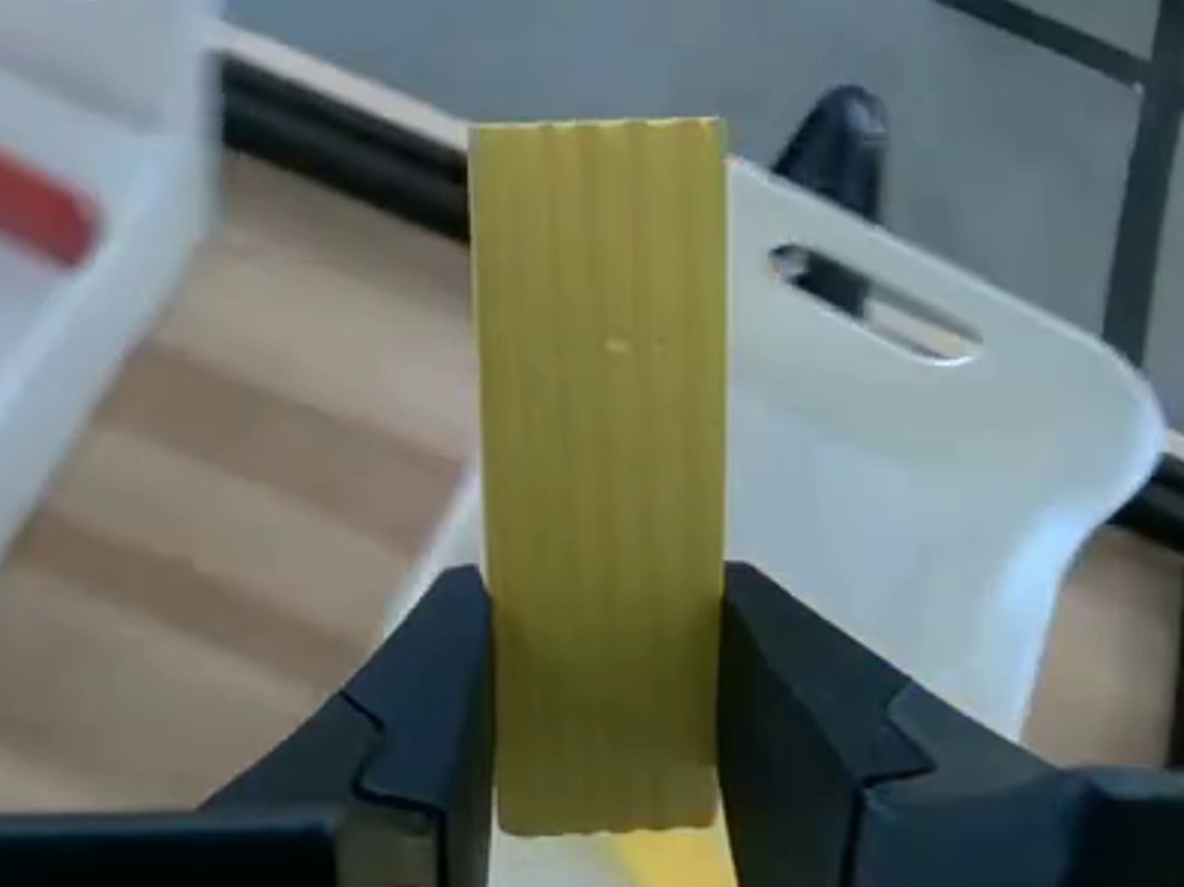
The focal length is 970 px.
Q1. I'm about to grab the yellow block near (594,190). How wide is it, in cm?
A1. 2.3

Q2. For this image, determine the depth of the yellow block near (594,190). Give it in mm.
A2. 90

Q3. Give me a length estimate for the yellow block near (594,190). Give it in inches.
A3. 2.7

